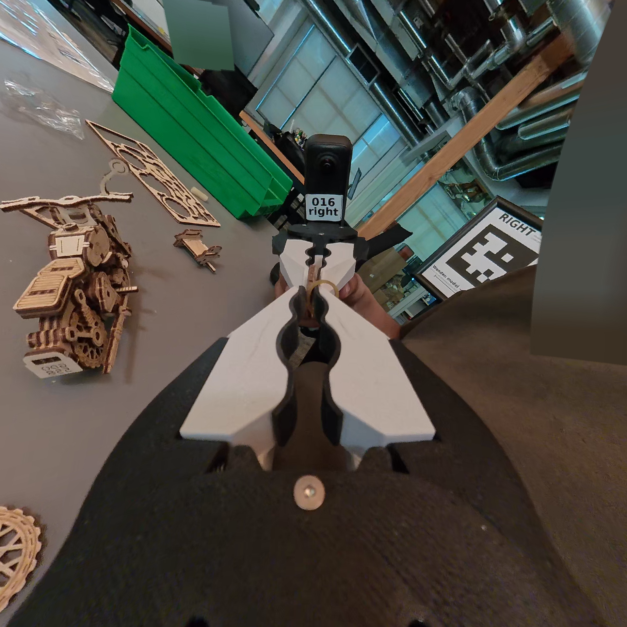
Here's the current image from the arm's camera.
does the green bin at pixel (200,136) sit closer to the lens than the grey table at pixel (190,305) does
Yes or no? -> no
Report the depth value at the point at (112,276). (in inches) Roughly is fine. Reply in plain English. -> The point at (112,276) appears at a camera distance of 6 in.
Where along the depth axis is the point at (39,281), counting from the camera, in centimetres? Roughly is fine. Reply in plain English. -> The distance between the lens and the point at (39,281) is 12 cm.
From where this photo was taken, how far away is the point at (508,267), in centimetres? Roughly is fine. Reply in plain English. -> The camera is separated from the point at (508,267) by 68 cm.
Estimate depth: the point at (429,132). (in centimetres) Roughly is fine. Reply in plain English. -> The point at (429,132) sits 484 cm from the camera.
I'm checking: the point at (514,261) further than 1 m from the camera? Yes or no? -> no
